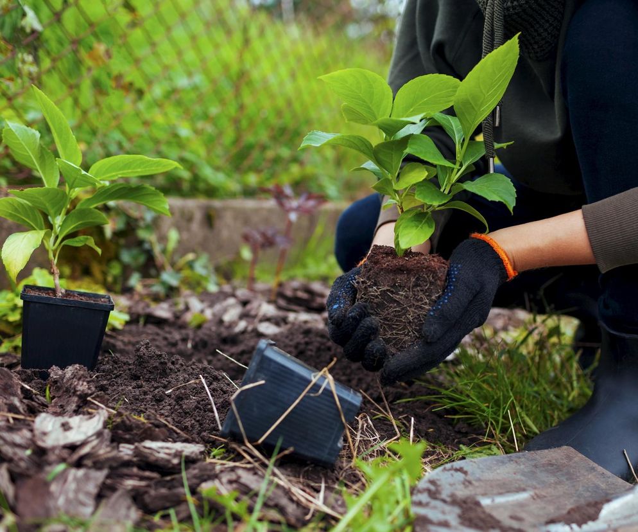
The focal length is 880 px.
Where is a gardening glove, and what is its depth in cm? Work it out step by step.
Position in the image: (455, 307)
Edges: (391, 383), (499, 245)
Apparent span = √((499 − 391)² + (383 − 245)²) = 175 px
Real span ≈ 16.8 cm
Depth = focal length × real span / apparent span = 880 × 16.8 / 175 = 84.5 cm
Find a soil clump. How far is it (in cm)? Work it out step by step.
Position in the image: (400, 292)
Edges: (395, 352), (405, 252)
Apparent span = √((405 − 395)² + (352 − 252)²) = 100 px
Real span ≈ 9.7 cm
Depth = focal length × real span / apparent span = 880 × 9.7 / 100 = 85.4 cm
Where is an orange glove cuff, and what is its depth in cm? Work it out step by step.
Position in the image: (499, 252)
Edges: (479, 232), (516, 275)
Apparent span = √((516 − 479)² + (275 − 232)²) = 57 px
Real span ≈ 5.6 cm
Depth = focal length × real span / apparent span = 880 × 5.6 / 57 = 86.5 cm
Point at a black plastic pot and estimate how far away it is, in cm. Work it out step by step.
Position in the image: (278, 398)
Edges: (241, 382), (343, 434)
Apparent span = √((343 − 241)² + (434 − 382)²) = 114 px
Real span ≈ 9.8 cm
Depth = focal length × real span / apparent span = 880 × 9.8 / 114 = 75.6 cm
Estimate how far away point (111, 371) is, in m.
0.88
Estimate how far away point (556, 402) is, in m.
1.04
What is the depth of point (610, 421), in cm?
90.6
